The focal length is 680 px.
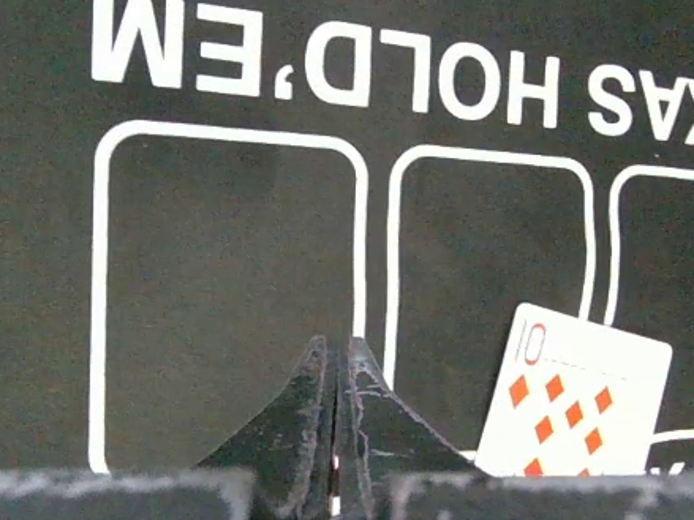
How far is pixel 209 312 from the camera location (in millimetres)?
177

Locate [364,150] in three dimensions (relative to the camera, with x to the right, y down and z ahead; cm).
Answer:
(0.5, -3.0, 19.0)

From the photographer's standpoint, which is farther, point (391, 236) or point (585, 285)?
point (585, 285)

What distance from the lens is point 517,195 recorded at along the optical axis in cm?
20.9

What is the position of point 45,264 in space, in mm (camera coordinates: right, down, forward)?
(-73, 1, 163)

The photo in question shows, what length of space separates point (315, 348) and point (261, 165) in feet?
0.216

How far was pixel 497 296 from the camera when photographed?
0.682 feet

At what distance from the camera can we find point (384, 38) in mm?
191

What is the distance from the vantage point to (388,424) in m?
0.093

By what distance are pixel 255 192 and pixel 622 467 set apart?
0.507 feet

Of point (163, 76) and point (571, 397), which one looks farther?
point (571, 397)

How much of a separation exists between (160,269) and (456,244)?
0.085m

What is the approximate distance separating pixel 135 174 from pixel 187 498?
0.482ft

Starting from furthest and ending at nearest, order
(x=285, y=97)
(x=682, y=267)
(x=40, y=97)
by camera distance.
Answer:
(x=682, y=267), (x=285, y=97), (x=40, y=97)

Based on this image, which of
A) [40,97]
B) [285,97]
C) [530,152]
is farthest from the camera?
[530,152]

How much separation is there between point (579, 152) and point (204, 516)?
0.204 m

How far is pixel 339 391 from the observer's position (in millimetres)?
109

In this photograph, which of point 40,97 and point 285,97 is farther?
point 285,97

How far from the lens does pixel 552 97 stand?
0.211 metres

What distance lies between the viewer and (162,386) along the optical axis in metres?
0.174

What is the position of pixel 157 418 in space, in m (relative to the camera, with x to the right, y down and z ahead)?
(-0.049, 0.041, 0.174)

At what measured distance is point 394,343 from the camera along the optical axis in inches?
7.73

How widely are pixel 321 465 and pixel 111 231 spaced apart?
109 millimetres
